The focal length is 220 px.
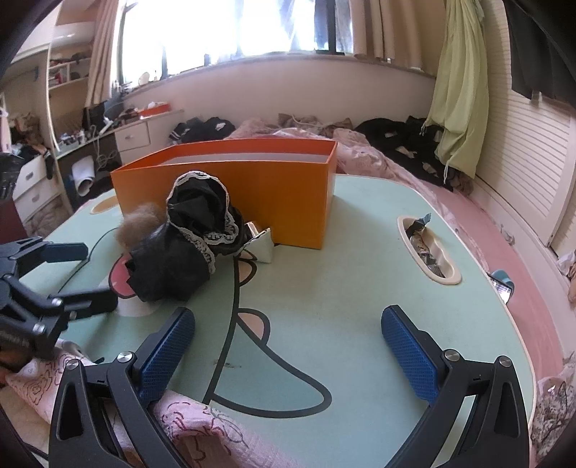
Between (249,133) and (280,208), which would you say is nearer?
(280,208)

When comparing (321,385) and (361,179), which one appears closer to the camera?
(321,385)

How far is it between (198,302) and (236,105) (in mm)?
1500

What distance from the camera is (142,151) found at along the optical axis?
145.1cm

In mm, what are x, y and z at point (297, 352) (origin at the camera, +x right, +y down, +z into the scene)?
(7, 59, 111)

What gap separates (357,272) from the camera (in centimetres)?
16.3

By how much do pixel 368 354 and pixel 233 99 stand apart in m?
1.582

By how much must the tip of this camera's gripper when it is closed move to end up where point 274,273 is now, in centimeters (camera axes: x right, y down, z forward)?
(-0.9, -1.5, 3.6)

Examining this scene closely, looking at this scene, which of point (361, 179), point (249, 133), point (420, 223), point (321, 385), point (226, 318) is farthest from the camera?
point (249, 133)

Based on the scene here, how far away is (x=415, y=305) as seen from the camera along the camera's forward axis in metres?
0.132

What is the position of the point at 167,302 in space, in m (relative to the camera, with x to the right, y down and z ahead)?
(-0.084, 0.041, 0.140)

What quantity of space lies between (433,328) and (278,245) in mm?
140

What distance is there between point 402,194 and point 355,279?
217mm

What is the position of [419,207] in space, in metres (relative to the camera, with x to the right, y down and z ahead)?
(0.186, -0.051, 0.262)

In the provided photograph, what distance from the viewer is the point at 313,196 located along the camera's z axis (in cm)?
15.8

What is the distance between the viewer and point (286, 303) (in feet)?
0.461

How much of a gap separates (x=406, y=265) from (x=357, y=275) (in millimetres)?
49

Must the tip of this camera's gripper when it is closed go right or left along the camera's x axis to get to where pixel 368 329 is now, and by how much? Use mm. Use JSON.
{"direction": "right", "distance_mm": 50}

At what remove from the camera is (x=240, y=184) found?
16.7 cm

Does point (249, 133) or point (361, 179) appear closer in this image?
point (361, 179)

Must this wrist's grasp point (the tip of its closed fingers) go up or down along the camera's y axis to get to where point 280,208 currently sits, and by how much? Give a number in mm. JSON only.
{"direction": "up", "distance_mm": 64}

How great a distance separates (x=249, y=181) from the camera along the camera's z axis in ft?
0.535

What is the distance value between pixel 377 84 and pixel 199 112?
1256 mm

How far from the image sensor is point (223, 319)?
0.130m

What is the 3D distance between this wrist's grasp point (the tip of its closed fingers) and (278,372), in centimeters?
4.1

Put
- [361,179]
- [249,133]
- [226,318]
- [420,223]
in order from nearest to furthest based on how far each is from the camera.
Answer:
[226,318]
[420,223]
[361,179]
[249,133]

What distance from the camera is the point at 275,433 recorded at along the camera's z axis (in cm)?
7.4
